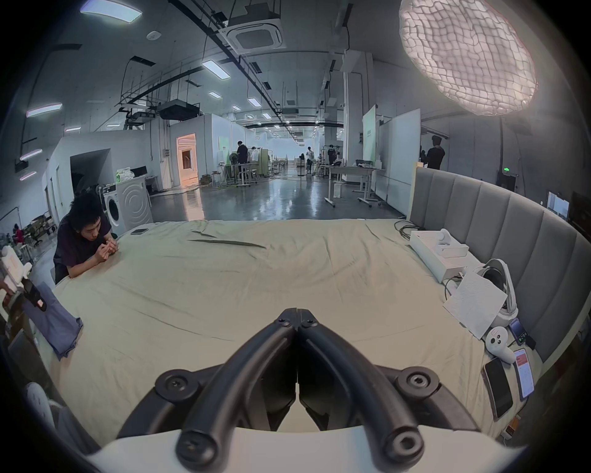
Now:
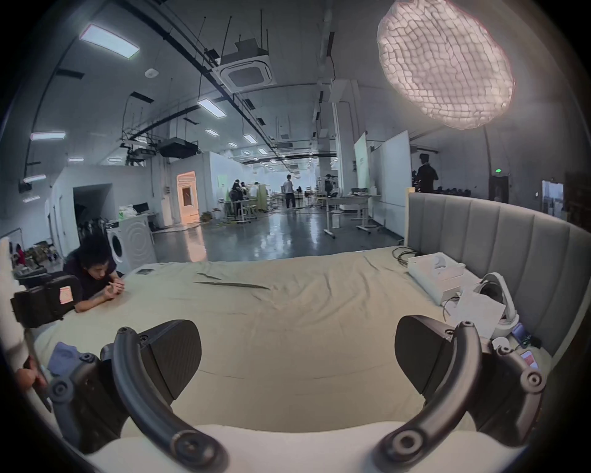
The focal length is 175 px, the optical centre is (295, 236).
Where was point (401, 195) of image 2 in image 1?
[407, 170]
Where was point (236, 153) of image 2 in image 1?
[239, 117]
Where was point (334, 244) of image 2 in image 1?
[333, 213]
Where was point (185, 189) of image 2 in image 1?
[184, 152]
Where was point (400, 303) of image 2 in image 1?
[401, 274]
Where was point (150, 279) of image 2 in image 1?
[144, 238]
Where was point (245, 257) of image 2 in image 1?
[242, 219]
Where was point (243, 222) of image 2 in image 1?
[243, 186]
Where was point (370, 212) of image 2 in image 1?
[373, 186]
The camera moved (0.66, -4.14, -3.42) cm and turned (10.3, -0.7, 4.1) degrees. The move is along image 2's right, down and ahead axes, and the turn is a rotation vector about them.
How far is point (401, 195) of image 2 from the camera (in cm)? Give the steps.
Same point in image 1: (407, 170)
Lens distortion: too large to triangulate
Depth by eye ≈ 257.6 cm
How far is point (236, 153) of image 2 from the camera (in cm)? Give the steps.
Same point in image 1: (239, 117)
Lens distortion: too large to triangulate
Depth by eye ≈ 697.8 cm
